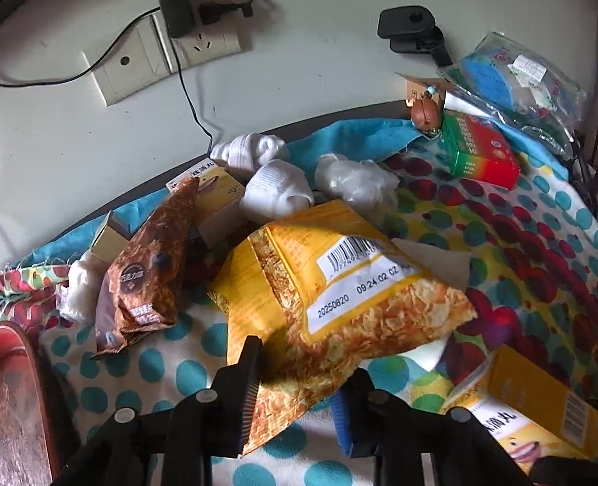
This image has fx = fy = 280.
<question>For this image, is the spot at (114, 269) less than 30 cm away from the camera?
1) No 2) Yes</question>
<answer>2</answer>
